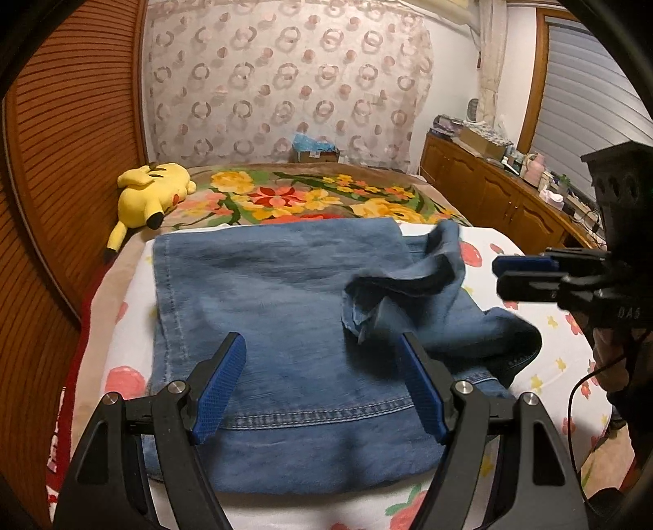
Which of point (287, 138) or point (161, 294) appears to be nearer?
point (161, 294)

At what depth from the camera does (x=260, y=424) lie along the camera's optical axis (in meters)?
0.13

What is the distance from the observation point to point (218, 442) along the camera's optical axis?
0.386 feet

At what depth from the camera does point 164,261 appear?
0.601 ft

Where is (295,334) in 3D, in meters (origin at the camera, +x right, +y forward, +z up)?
(-0.019, 0.190, -0.047)

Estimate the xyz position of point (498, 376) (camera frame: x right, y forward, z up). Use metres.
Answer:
(0.143, 0.153, -0.083)

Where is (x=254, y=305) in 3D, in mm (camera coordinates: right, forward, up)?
(-53, 196, -25)

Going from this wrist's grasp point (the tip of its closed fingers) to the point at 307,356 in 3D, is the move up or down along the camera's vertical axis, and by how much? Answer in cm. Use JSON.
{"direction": "down", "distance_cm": 2.6}

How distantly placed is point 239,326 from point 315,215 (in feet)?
2.51

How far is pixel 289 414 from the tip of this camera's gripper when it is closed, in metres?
0.06

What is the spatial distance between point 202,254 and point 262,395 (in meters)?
0.13

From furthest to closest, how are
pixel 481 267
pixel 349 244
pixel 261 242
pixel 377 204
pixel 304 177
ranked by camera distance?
pixel 304 177, pixel 377 204, pixel 481 267, pixel 349 244, pixel 261 242

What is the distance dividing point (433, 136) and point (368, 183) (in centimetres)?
117.3

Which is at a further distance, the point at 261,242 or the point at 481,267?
the point at 481,267

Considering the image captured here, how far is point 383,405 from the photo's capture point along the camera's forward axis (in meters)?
0.15

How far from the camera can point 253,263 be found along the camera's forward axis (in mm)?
214

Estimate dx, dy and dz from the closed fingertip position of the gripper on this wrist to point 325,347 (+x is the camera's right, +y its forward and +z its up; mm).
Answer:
(4, 55, -21)

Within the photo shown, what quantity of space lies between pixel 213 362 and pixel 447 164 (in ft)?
6.89

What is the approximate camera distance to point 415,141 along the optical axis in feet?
6.14

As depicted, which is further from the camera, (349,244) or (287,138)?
(287,138)

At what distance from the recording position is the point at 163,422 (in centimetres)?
5.2

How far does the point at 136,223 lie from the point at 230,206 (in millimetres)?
354

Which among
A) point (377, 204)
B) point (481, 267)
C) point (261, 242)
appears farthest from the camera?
point (377, 204)

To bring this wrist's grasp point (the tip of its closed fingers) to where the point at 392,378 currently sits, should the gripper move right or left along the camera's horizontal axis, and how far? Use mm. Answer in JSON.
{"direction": "right", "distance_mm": 53}

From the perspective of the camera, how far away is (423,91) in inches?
60.48

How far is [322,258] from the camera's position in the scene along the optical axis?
0.23 meters

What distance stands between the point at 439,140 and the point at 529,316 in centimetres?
198.5
